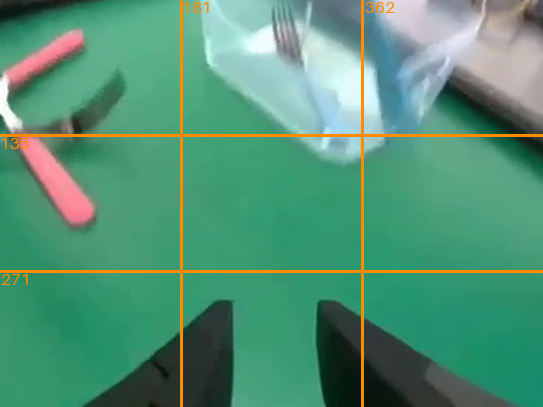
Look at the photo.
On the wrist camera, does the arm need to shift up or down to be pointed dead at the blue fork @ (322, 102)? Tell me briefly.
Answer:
Up.
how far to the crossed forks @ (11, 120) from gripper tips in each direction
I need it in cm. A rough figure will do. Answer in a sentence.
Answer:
18 cm left, 1 cm up and 27 cm forward to get there.
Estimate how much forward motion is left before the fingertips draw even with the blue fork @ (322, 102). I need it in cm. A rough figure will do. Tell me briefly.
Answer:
Looks like 26 cm.
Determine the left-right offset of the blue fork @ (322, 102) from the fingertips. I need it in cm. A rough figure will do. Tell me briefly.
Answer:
5 cm right.
